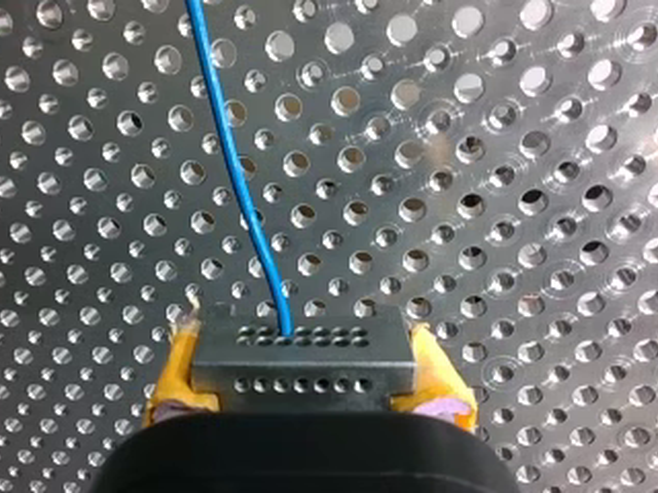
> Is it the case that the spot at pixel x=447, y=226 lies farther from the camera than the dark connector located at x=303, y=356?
yep
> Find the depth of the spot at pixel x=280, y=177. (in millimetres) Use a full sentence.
From the viewpoint of this photo, the spot at pixel x=280, y=177 is 226 mm away.
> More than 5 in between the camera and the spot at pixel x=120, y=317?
yep
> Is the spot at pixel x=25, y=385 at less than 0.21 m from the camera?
nope
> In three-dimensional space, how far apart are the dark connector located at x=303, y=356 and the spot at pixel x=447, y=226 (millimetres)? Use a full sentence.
The actual distance between the dark connector located at x=303, y=356 and the spot at pixel x=447, y=226 is close to 124 mm.
